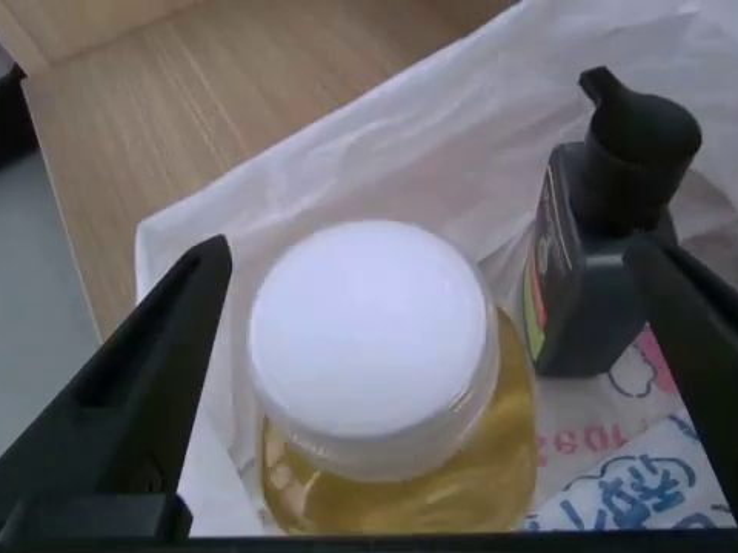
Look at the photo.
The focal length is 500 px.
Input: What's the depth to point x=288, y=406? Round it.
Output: Around 3 in
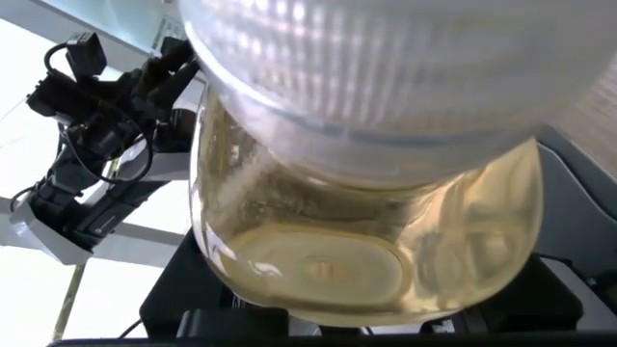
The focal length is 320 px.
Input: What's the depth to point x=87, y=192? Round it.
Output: Around 20 in
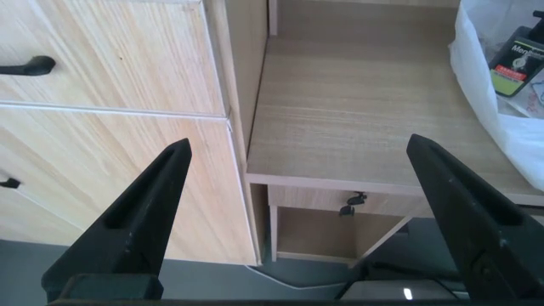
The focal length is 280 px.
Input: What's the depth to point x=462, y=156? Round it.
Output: Around 17 in
